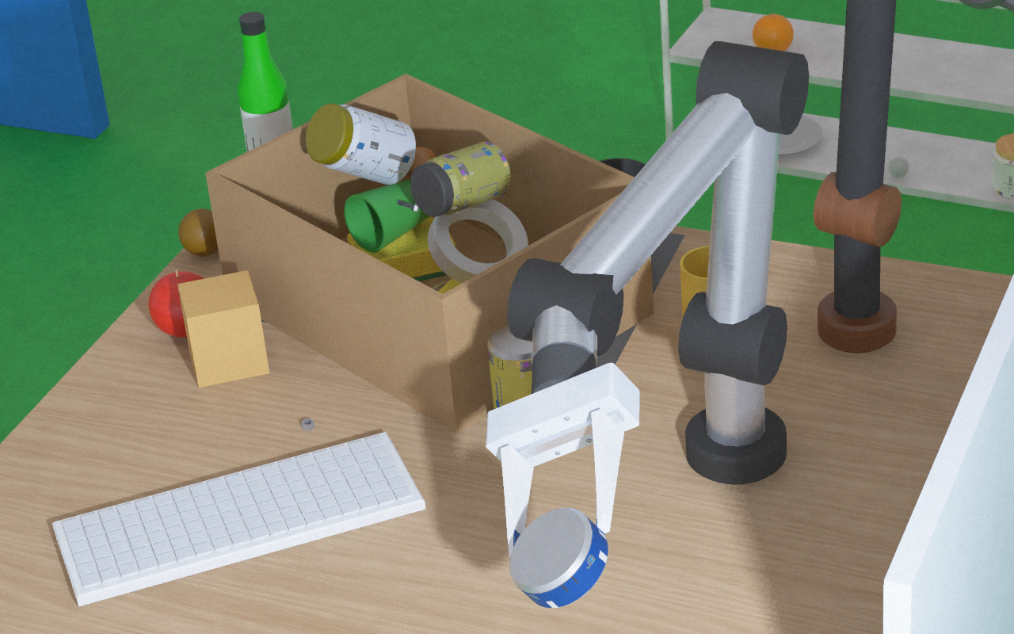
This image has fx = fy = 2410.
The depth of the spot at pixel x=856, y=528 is 2.37 m.
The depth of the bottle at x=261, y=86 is 2.91 m.
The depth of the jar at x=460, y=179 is 2.65 m.
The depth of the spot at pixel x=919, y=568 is 1.72 m.
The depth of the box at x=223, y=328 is 2.62 m.
